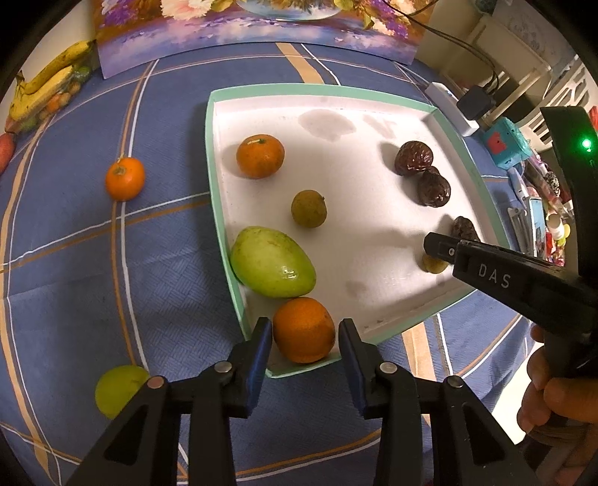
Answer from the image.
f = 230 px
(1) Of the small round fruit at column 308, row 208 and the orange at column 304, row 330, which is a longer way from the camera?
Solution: the small round fruit
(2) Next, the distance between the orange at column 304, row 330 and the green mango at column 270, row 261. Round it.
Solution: 4 centimetres
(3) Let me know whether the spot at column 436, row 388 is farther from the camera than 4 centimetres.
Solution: yes
